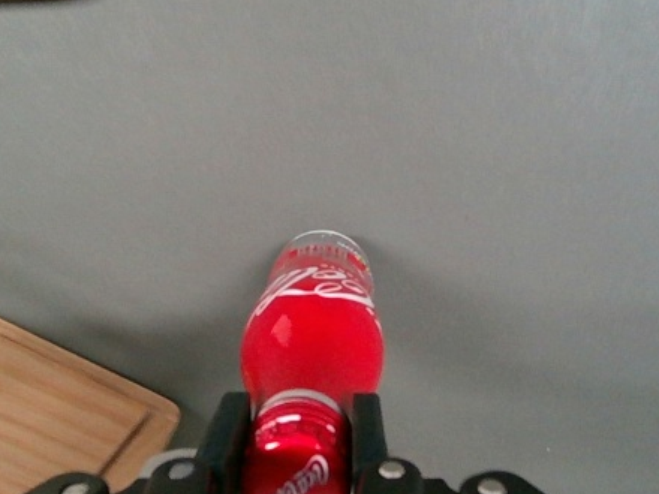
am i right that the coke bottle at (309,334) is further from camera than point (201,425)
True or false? false
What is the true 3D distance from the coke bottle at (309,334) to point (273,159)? Roughly 158 millimetres.
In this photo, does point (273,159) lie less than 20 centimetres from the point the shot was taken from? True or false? false
